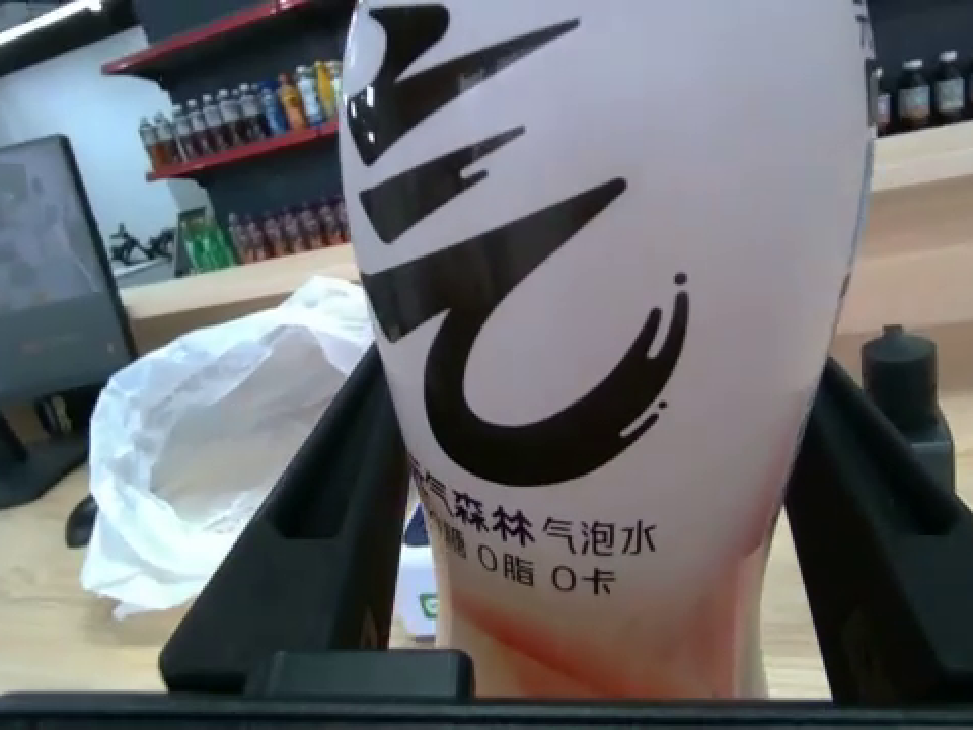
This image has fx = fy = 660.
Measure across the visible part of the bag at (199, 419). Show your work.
Real span: about 27.6 cm
Opposite edges: (85, 587), (278, 306)
Span in pixels = sqrt((278 - 85)^2 + (587 - 306)^2) = 341 px
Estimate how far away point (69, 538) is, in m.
0.639
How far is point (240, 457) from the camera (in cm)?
70.1
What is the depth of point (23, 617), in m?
0.552
